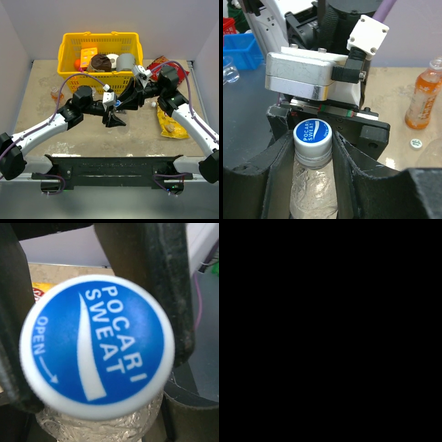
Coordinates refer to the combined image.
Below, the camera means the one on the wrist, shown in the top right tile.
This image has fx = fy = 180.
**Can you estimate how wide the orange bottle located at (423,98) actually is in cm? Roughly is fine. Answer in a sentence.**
The width across the orange bottle located at (423,98) works out to 5cm.

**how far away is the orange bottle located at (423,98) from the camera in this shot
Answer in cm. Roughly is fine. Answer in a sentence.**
The orange bottle located at (423,98) lies at roughly 42cm from the camera.

